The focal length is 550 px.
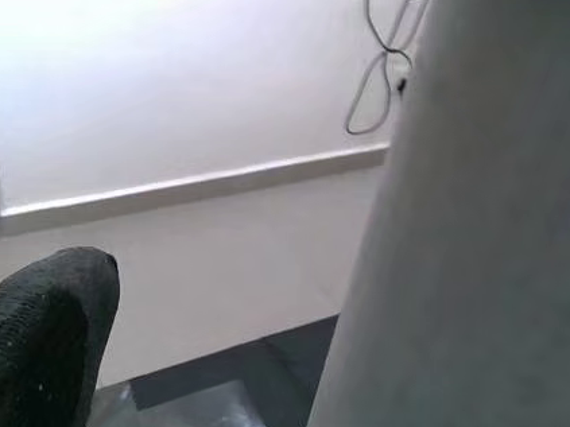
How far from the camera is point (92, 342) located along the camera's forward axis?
0.077m

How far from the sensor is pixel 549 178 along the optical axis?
4.5 cm

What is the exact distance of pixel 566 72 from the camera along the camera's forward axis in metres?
0.044

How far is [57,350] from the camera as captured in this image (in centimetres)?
6.9

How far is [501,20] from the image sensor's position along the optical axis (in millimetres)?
48

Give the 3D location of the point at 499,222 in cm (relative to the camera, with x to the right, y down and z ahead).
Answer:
(1.8, 0.1, 4.7)

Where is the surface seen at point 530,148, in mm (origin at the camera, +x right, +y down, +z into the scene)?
(19, -5, 46)

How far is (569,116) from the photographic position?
4.4 centimetres

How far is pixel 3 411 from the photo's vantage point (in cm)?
6.0

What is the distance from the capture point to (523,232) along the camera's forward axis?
0.152 feet

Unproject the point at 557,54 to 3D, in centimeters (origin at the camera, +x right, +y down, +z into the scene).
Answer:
(2.1, -1.2, 4.5)

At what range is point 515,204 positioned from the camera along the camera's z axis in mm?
46
